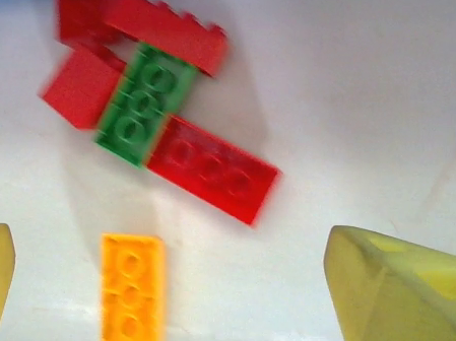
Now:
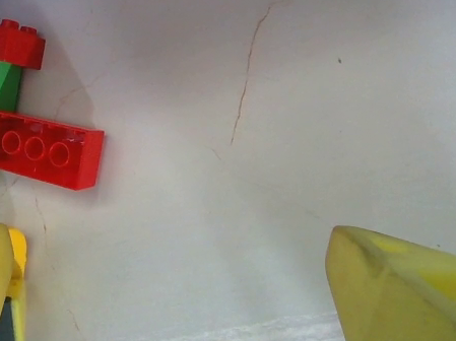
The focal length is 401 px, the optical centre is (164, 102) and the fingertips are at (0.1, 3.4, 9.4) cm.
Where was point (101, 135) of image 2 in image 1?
[275, 172]
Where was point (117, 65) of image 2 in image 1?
[307, 104]
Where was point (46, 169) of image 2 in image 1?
[216, 193]
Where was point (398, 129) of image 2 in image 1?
out of view
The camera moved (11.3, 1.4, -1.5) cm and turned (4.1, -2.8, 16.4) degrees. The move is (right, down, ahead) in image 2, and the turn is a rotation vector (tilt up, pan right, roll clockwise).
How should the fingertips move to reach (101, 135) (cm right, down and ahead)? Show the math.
In image 1: (275, 172)
Lens distortion: small
With the camera's turn undone = (275, 172) rotated by (-4.1, 2.8, -16.4) degrees = (318, 165)
Disparity in x = 318 - 101 = 217 px
Pixels from centre = 318 - 164 = 154 px
Depth = (focal length · move right - pixels from centre · move ahead) / disparity = (401 · 11.3 - 154 · (-1.5)) / 217 = (4531.3 - (-231)) / 217 = 4762.3 / 217 = 21.9 cm
Right of the camera = (x - centre x) · depth / focal length = (101 - 164) · 21.9 / 401 = -3.4 cm
Down from the camera = (y - centre y) · depth / focal length = (135 - 102) · 21.9 / 401 = 1.8 cm
Offset = (right, down, depth) - fingertips = (-3.4, 1.8, 21.9) - (0.1, 3.4, 9.4) = (-3.5, -1.6, 12.5) cm
Between the fingers? no
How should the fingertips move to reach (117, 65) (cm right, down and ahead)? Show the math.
In image 1: (307, 104)
Lens distortion: small
With the camera's turn undone = (307, 104) rotated by (-4.1, 2.8, -16.4) degrees = (328, 89)
Disparity in x = 328 - 117 = 211 px
Pixels from centre = 328 - 164 = 164 px
Depth = (focal length · move right - pixels from centre · move ahead) / disparity = (401 · 11.3 - 164 · (-1.5)) / 211 = (4531.3 - (-246)) / 211 = 4777.3 / 211 = 22.6 cm
Right of the camera = (x - centre x) · depth / focal length = (117 - 164) · 22.6 / 401 = -2.6 cm
Down from the camera = (y - centre y) · depth / focal length = (65 - 102) · 22.6 / 401 = -2.1 cm
Offset = (right, down, depth) - fingertips = (-2.6, -2.1, 22.6) - (0.1, 3.4, 9.4) = (-2.7, -5.5, 13.2) cm
Between the fingers? no
